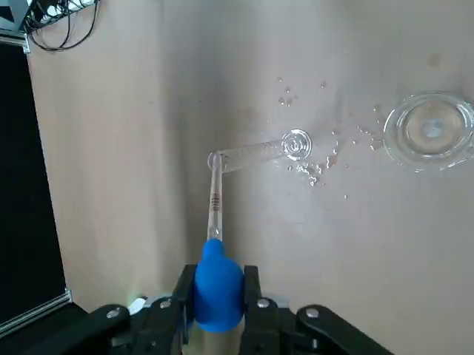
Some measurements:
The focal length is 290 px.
Calling sorted(objects, key=lambda o: o.y) on pixel coordinates with y pointing down, which is last, the cylinder @ [252, 151] or the blue bulb @ [218, 283]? the blue bulb
Comparing closeness to the camera, which of these claims is a mistake: the cylinder @ [252, 151] is nearer or the blue bulb @ [218, 283] is nearer? the cylinder is nearer
